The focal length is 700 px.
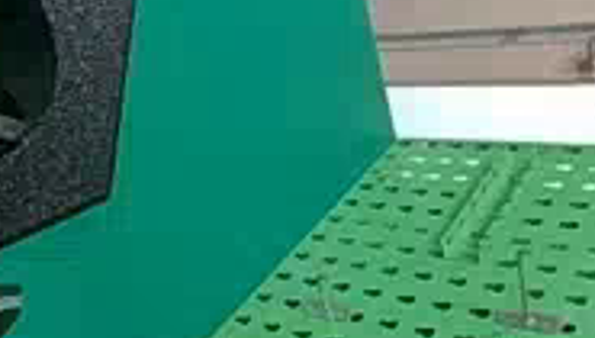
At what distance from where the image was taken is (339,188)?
115.3cm

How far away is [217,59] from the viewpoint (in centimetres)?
92.8

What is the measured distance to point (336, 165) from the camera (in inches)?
45.14

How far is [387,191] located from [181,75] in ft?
1.386

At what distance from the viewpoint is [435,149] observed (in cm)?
122.5

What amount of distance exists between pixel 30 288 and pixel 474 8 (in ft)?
5.605

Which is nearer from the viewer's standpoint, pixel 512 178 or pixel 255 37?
pixel 255 37

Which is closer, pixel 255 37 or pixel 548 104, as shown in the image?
pixel 255 37

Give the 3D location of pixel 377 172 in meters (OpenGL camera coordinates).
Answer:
(0.139, -0.007, -1.211)

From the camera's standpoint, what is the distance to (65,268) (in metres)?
0.753

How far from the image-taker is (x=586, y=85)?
1559 mm

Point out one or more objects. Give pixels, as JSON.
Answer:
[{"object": "black hexagonal nut", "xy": [85, 91]}]

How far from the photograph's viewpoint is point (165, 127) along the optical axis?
0.860 meters

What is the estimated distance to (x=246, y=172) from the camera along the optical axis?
0.976 m

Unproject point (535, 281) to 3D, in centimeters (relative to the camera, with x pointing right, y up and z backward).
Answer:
(29.3, -13.9, -84.7)

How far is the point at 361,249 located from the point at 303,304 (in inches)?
5.38

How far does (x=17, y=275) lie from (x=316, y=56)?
57.6 cm
